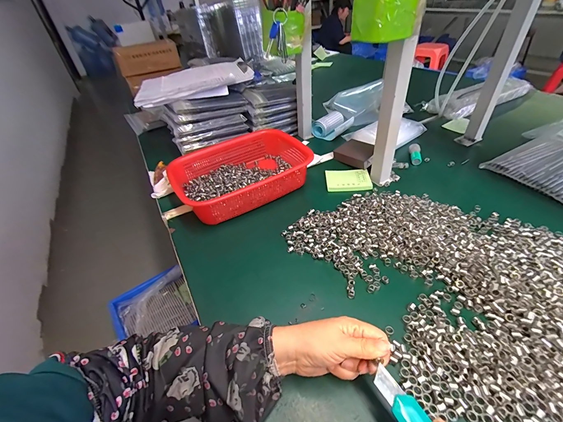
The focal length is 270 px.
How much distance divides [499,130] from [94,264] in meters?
2.25

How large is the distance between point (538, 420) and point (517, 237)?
280 mm

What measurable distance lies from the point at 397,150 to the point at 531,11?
1.157 feet

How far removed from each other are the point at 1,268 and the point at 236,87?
1818 mm

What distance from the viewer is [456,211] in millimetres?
500

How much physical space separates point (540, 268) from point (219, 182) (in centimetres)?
57.2

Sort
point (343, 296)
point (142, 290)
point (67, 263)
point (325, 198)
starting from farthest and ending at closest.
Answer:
point (67, 263) > point (142, 290) > point (325, 198) > point (343, 296)

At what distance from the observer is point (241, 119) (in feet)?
2.43

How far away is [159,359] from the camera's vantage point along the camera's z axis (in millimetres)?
292

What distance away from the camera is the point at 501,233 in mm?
461

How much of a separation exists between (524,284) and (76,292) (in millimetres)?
2155

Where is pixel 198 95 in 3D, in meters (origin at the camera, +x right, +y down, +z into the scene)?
(-0.209, -0.292, 0.683)

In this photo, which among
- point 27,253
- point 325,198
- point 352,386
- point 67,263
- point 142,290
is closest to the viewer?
point 352,386

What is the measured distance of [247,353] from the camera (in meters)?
0.28

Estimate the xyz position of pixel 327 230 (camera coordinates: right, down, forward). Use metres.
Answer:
(0.084, 0.036, 0.492)

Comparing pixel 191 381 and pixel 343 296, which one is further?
pixel 343 296

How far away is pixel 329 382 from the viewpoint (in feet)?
1.03

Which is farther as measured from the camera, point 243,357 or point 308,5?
point 308,5

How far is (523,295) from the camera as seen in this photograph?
1.147 ft

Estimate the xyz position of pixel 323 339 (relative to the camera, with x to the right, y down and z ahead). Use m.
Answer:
(0.043, 0.133, 0.279)

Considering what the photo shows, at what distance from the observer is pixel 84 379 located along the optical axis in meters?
0.25

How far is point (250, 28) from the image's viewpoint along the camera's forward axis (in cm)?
169.0
